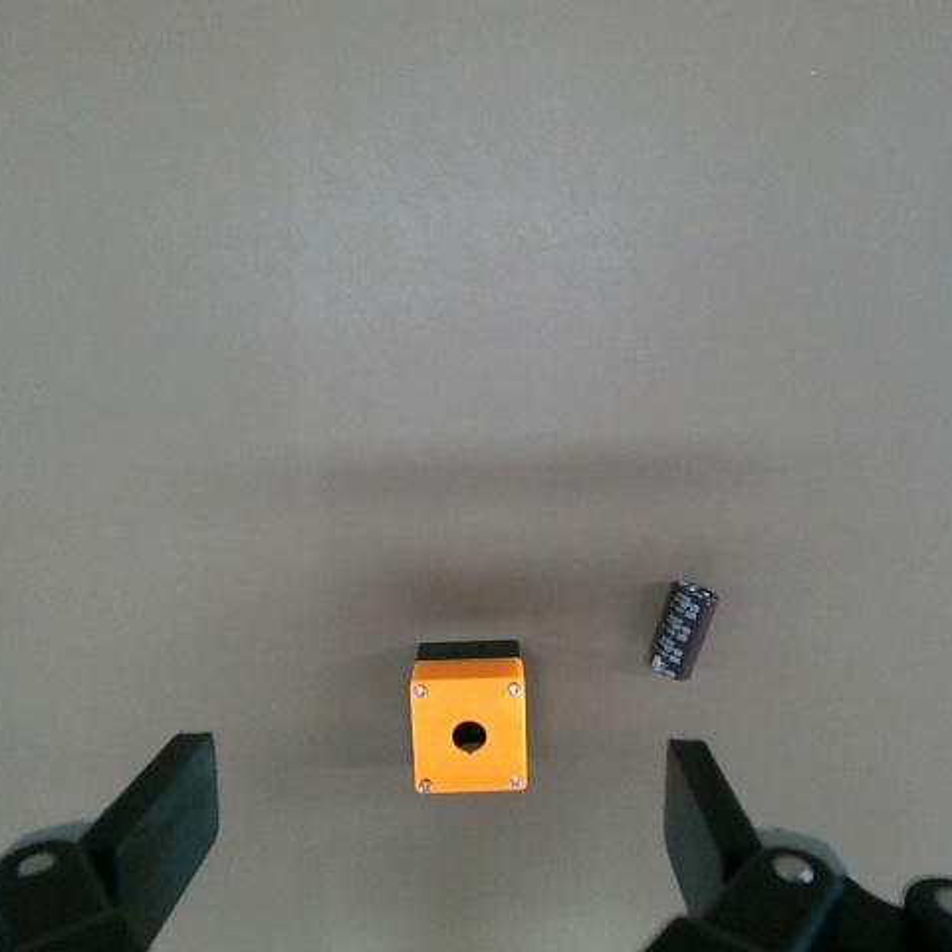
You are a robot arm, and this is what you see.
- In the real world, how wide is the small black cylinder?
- About 3.3 cm
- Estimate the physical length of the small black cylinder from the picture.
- About 6.6 cm
